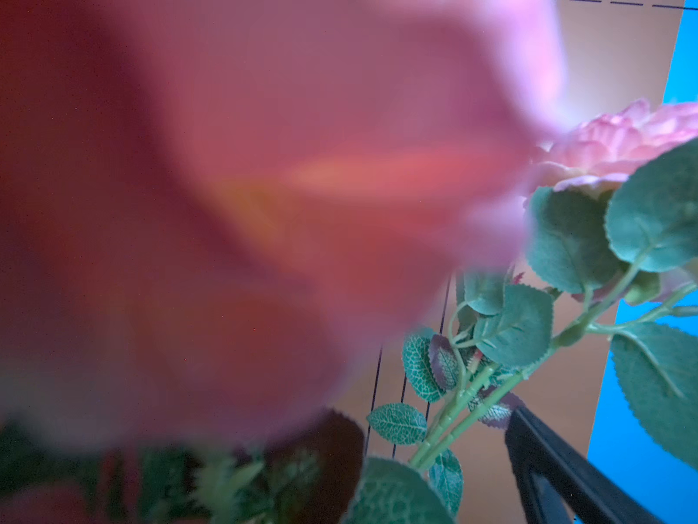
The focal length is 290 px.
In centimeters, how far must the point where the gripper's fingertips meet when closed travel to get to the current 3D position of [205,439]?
4.7

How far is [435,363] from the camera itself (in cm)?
14.2

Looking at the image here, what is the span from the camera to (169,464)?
7.2cm

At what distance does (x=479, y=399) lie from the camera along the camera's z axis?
0.136 metres

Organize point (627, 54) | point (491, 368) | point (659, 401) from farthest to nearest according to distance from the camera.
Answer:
point (627, 54) > point (491, 368) > point (659, 401)

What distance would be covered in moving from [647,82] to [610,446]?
41.1 centimetres

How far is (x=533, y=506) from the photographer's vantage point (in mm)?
81

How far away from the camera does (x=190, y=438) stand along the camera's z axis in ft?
0.238

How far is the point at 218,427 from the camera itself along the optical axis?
0.075 metres

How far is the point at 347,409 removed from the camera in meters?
0.406

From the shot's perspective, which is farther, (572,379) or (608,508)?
(572,379)

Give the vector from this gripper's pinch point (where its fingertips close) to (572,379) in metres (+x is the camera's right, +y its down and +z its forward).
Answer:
(0.273, 0.088, 0.255)

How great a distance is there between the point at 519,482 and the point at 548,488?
0.034ft

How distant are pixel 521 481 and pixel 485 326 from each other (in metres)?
0.052

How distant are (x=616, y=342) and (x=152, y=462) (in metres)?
0.138

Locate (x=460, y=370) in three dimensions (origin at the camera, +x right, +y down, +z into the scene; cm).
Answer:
(5.3, 4.8, 13.5)

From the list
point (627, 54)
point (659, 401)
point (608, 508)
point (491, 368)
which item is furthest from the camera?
point (627, 54)

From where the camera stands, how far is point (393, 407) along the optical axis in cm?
15.9

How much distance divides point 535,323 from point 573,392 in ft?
1.154

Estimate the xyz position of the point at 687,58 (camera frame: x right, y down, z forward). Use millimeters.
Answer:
(385, -216, 305)

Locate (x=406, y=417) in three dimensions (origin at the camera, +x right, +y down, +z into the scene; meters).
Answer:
(0.031, 0.076, 0.154)

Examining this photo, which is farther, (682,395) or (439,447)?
(439,447)

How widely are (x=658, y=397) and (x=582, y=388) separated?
351 millimetres

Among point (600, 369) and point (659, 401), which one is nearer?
point (659, 401)

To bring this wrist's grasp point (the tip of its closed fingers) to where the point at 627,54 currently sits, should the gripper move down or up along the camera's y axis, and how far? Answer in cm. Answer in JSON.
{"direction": "up", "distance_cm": 27.3}

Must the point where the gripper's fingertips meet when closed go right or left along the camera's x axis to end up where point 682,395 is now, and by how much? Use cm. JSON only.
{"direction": "right", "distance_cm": 8.8}

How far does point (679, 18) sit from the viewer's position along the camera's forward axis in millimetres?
303
